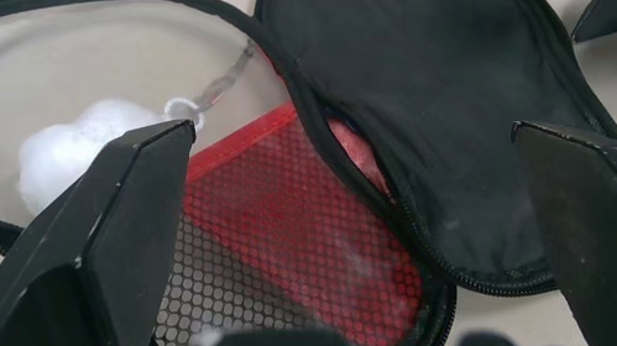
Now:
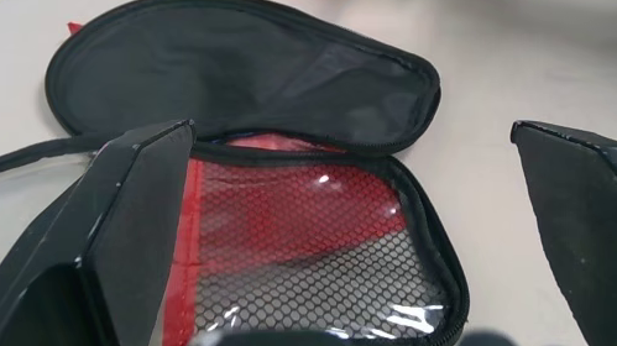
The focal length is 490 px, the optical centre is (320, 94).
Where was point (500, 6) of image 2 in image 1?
out of view
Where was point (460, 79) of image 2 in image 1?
out of view
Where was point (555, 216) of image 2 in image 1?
on the gripper
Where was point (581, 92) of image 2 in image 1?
out of view
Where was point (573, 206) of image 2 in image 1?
on the gripper
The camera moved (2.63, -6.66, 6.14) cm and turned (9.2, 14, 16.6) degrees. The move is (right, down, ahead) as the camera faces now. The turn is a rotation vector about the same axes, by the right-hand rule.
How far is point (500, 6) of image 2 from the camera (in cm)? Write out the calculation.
Same point in image 1: out of view, so can't triangulate
Depth ≈ 41.3 cm
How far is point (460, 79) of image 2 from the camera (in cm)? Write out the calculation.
Same point in image 1: out of view, so can't triangulate
Depth ≈ 34.7 cm
